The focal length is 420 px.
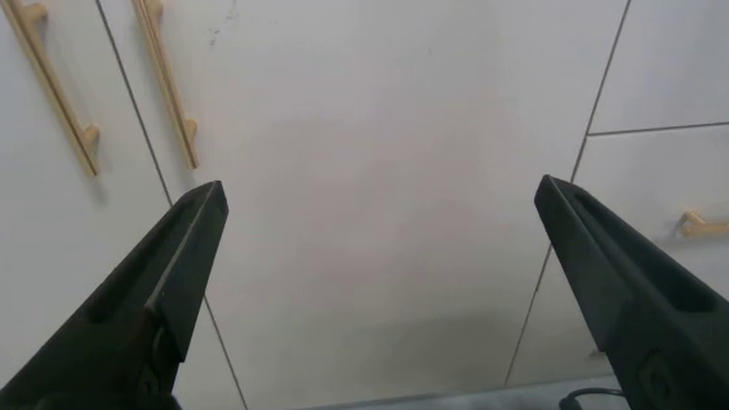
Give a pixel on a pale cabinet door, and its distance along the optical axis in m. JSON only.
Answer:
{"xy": [367, 168], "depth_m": 0.359}

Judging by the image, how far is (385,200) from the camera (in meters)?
0.38

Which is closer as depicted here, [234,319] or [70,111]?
[70,111]

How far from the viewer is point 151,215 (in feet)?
1.28

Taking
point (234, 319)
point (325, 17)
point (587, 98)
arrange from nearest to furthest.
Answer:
point (325, 17)
point (587, 98)
point (234, 319)

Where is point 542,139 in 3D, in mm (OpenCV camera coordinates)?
(154, -57, 372)

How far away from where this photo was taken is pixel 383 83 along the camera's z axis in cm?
31.5

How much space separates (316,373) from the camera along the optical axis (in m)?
0.55

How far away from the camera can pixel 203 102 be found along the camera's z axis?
0.990 ft

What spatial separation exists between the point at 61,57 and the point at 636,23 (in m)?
0.42

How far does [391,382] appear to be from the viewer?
59.7 cm

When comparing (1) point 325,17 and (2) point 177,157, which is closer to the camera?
(1) point 325,17

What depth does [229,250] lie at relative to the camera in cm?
39.6

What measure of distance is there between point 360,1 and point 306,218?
0.19 meters

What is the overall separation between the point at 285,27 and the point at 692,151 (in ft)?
1.28

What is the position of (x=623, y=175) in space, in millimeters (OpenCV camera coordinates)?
(250, -28, 413)

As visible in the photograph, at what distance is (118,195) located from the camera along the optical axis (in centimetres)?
37.1

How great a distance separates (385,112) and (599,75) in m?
0.17
